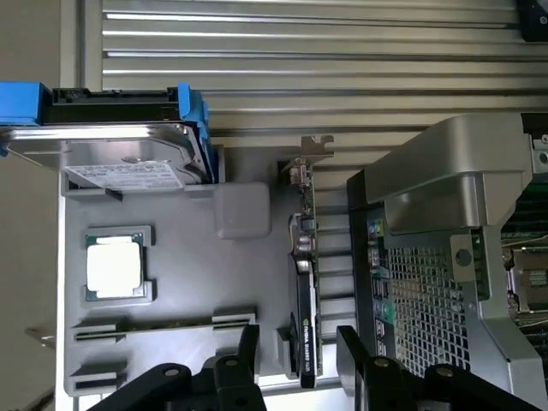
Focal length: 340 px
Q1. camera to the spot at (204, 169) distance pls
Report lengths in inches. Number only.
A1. 9.6

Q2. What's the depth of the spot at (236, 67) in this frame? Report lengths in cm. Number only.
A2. 33.1

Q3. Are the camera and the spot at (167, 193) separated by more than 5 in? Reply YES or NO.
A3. YES

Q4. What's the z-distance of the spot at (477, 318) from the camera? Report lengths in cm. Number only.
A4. 16.8

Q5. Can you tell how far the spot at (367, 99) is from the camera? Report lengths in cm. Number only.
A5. 34.5

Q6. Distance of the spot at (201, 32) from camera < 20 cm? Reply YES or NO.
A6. NO

